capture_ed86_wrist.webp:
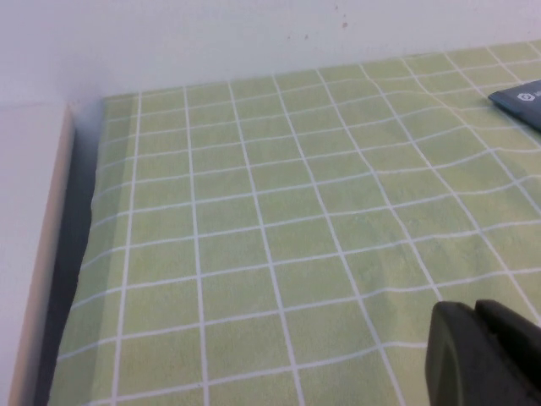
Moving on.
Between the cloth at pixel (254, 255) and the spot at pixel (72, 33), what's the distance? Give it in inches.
Around 13.2 in.
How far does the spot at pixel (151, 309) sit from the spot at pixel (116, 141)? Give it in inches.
~9.0 in
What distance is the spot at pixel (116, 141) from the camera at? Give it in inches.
19.3 in from the camera.
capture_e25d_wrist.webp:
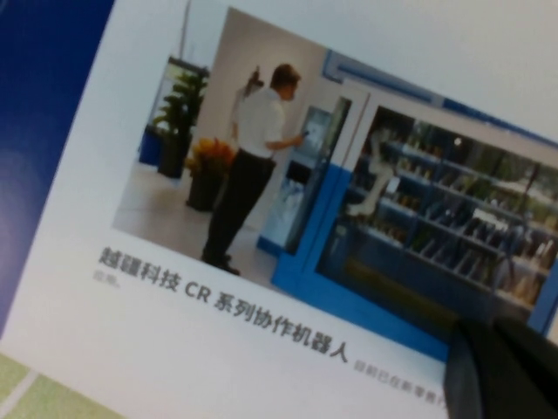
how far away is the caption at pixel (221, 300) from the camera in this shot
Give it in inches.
It's about 4.8 in away.
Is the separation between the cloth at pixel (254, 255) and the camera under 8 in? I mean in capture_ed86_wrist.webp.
No
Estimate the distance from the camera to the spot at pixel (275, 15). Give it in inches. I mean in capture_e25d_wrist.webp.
I'd say 4.8 in.
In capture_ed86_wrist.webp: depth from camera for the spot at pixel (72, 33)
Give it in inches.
Roughly 20.7 in from the viewpoint.
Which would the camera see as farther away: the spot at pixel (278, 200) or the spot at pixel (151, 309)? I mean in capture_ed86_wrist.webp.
the spot at pixel (278, 200)
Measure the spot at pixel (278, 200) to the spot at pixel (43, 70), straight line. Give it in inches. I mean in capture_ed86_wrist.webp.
I get 12.5 in.
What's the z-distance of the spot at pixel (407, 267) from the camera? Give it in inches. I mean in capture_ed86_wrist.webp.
About 13.1 in from the camera.
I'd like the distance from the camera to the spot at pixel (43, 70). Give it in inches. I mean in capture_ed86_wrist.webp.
The depth is 21.4 in.
